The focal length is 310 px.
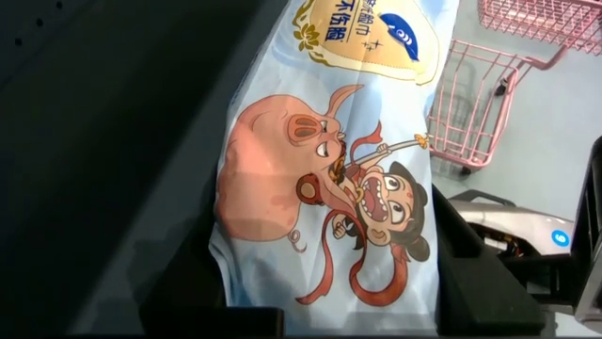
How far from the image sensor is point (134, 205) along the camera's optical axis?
0.206 metres

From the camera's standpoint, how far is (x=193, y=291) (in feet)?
0.275

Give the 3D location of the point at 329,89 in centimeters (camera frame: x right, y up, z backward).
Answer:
(1.0, 2.9, -10.6)

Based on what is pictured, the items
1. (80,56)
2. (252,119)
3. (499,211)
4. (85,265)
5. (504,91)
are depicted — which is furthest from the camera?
(504,91)

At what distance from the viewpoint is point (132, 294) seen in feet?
0.604

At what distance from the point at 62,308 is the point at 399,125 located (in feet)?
0.688

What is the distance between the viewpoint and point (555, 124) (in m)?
1.290

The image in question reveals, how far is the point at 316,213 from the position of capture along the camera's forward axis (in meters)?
0.091

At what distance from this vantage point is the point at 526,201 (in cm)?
114.2

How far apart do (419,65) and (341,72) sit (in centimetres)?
3.0

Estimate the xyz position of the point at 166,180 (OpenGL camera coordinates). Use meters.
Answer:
(-0.092, -0.004, -0.214)

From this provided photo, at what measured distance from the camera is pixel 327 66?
0.110 meters

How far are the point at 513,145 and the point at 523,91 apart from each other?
0.290 m

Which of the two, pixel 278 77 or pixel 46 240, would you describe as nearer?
pixel 278 77

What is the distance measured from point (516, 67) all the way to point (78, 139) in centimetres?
164.0

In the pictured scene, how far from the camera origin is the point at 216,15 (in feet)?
0.927

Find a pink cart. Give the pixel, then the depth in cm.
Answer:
(489,95), 136.5 cm

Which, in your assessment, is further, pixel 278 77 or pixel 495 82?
pixel 495 82
